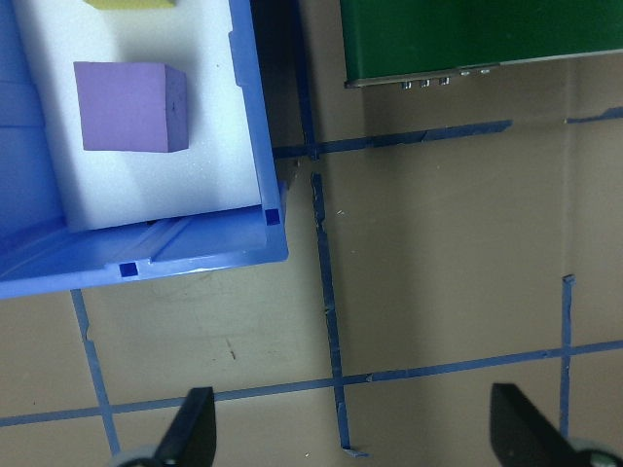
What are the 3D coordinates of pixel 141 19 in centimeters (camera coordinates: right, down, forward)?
(-13.4, -16.5, 34.7)

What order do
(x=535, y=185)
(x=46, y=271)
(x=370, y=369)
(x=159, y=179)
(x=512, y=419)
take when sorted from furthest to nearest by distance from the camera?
1. (x=370, y=369)
2. (x=535, y=185)
3. (x=159, y=179)
4. (x=46, y=271)
5. (x=512, y=419)

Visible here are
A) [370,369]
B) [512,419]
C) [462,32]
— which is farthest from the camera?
[370,369]

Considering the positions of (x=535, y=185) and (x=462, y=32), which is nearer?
(x=462, y=32)

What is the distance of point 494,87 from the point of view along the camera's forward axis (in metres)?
0.40

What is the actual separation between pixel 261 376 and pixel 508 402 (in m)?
0.36

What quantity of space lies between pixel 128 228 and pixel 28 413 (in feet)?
0.82

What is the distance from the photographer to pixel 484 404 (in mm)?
477

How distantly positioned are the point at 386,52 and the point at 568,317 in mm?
324

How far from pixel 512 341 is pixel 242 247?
0.32 meters

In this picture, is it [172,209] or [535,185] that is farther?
[535,185]

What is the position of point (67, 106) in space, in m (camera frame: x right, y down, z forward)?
(-0.198, -0.102, 0.358)

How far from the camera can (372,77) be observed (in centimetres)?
33.3

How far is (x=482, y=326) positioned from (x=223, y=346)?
0.858ft

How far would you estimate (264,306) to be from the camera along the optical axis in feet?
1.45

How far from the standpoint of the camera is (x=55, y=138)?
1.192 ft

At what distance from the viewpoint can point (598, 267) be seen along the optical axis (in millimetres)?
443

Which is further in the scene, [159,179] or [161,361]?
[161,361]

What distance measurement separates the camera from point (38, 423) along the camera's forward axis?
46.6cm

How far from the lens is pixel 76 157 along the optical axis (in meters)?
0.37

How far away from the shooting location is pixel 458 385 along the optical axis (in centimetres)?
47.0

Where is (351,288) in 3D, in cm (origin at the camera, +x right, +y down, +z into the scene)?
(3.6, 5.3, 44.1)

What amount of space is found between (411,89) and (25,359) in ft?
1.49
